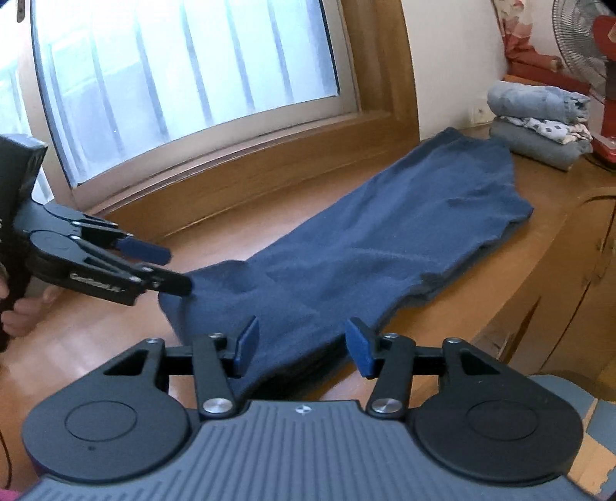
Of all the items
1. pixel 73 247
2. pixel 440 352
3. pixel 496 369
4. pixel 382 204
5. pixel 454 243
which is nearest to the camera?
pixel 496 369

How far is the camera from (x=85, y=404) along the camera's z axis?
4.6cm

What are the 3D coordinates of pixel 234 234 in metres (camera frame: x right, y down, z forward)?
(-0.102, -0.025, 0.409)

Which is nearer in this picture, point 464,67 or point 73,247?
point 73,247

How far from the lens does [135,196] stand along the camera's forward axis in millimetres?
411

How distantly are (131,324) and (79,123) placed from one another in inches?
17.51

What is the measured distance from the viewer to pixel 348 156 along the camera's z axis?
1.857 feet

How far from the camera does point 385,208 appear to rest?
34.9 centimetres

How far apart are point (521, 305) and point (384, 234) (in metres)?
0.17

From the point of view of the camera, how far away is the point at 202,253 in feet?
1.25

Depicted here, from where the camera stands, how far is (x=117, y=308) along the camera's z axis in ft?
1.02

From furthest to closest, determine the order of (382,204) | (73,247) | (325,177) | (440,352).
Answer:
1. (325,177)
2. (382,204)
3. (73,247)
4. (440,352)

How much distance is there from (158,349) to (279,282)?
18.9cm

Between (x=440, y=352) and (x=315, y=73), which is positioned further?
(x=315, y=73)

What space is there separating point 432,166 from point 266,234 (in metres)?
0.31

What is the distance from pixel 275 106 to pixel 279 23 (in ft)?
0.72

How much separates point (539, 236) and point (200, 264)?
0.43 meters

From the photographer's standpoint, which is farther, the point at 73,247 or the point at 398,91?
the point at 398,91

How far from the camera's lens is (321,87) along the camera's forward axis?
1.960 feet

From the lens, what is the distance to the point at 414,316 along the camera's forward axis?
21.1 cm

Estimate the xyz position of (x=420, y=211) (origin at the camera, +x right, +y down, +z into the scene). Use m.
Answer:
(0.146, -0.050, 0.325)

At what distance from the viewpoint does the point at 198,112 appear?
19.95 inches

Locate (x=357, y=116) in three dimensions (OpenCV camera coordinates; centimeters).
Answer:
(12.2, -30.1, 56.3)
